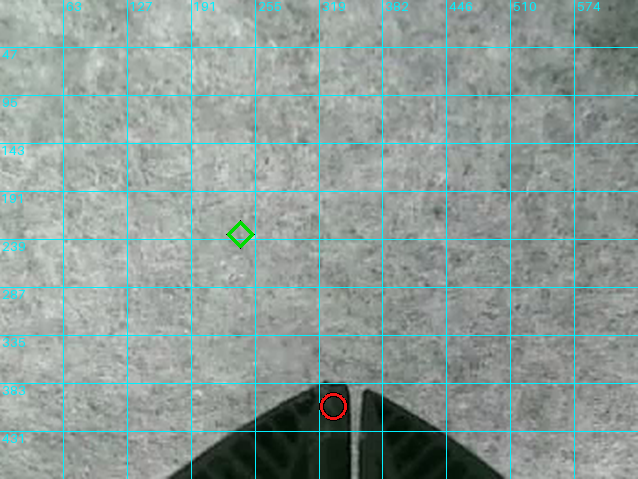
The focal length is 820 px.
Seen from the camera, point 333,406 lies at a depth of 126 mm.
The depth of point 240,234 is 193 mm.
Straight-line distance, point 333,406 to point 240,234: 75 mm.
